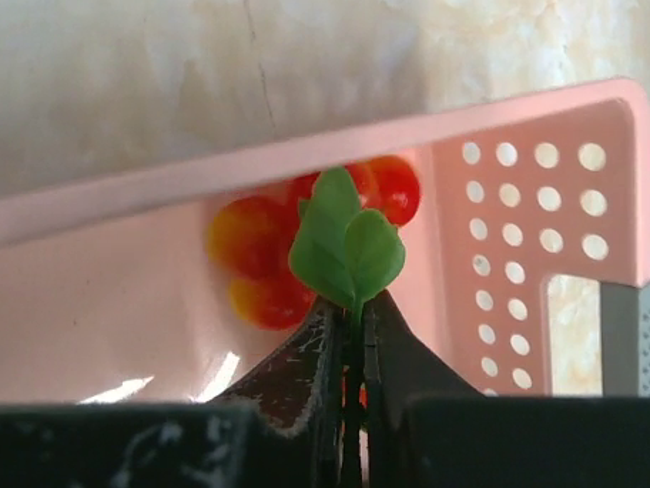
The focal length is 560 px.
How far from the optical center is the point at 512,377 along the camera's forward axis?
22.6cm

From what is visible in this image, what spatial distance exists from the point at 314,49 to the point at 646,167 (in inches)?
4.38

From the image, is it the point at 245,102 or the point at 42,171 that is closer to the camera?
the point at 42,171

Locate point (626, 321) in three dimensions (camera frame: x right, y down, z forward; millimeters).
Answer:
(99, 26, 176)

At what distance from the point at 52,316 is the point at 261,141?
0.253ft

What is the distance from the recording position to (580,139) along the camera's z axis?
0.538 feet

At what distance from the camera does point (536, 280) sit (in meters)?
0.202

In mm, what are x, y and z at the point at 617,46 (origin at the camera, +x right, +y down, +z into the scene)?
(160, -108, 287)

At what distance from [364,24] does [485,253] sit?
0.320 feet

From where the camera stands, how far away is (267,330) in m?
0.188

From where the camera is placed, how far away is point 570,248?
0.607ft

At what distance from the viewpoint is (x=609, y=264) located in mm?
175

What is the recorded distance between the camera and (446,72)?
21.9 centimetres

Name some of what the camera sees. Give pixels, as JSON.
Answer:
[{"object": "pink basket", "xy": [543, 119]}]

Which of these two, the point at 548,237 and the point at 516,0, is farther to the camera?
the point at 516,0

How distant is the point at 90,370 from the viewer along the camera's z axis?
15.9 cm

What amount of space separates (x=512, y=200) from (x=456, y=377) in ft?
0.408

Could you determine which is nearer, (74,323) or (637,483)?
(637,483)
